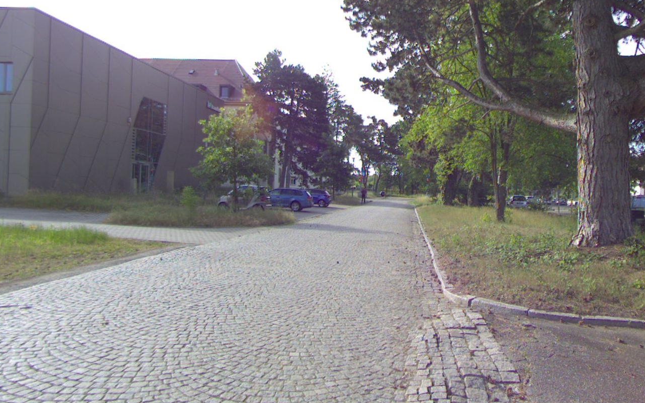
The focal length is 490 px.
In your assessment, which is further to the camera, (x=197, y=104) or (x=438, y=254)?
(x=197, y=104)

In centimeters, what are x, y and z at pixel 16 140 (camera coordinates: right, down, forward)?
(-1634, -317, 2809)

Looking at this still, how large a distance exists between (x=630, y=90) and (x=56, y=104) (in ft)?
99.5

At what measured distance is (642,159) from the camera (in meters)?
13.9

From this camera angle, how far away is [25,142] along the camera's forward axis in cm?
2815

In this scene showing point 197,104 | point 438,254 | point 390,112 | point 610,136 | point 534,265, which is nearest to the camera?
point 534,265

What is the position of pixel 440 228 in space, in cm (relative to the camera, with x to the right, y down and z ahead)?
(388, 86, 1598)

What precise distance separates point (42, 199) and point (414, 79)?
57.7 ft

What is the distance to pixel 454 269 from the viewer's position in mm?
7588

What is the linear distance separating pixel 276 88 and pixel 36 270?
2326 inches

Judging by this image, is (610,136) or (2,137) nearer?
(610,136)

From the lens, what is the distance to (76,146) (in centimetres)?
3170

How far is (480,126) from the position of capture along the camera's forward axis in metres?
20.3

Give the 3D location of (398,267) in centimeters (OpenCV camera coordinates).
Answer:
(147, 122, 945)

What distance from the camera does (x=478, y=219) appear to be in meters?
18.9

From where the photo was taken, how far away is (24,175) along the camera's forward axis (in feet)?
92.3

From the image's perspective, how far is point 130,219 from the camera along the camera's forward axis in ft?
57.6

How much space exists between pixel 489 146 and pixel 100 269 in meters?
16.6

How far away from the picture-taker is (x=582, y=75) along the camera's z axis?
9.02 m

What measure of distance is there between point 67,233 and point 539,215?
1857 cm

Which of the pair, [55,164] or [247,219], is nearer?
[247,219]

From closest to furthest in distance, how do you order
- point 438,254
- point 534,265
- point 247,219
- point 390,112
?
point 534,265 → point 438,254 → point 390,112 → point 247,219

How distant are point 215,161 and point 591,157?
17.0m
